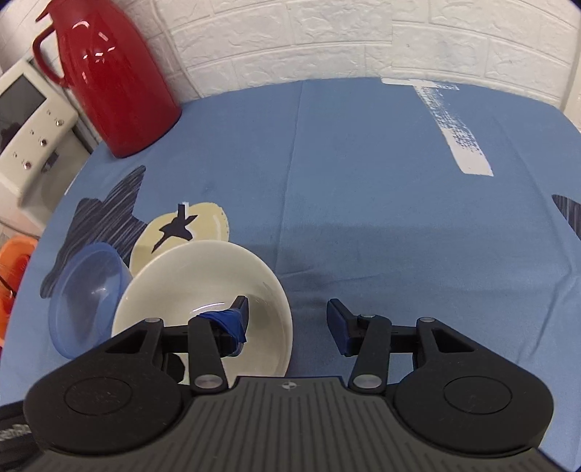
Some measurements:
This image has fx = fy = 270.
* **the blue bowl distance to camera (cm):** 20.5
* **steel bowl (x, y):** No steel bowl in this image.
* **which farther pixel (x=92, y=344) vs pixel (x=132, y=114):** pixel (x=132, y=114)
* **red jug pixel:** (x=109, y=84)
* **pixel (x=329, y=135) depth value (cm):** 27.0
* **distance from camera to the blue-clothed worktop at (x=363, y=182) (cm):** 22.6
